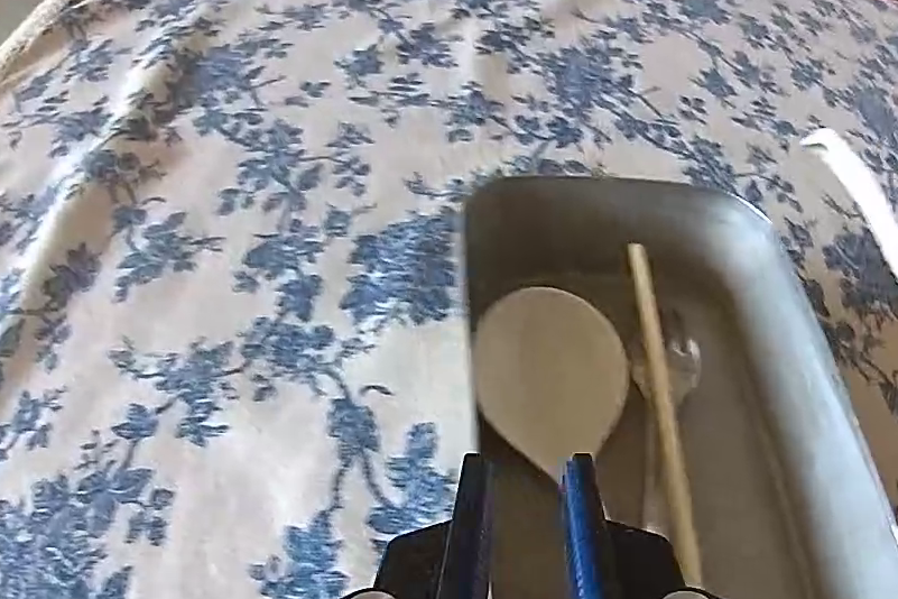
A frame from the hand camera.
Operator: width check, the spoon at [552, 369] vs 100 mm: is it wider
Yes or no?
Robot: no
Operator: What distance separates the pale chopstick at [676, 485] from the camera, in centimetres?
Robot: 22.4 cm
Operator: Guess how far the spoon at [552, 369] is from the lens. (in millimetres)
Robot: 237 mm
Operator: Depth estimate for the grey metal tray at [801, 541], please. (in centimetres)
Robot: 22.3 cm
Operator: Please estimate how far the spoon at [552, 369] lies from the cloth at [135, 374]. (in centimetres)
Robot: 16.0 cm
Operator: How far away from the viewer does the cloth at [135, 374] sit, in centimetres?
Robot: 23.5 cm
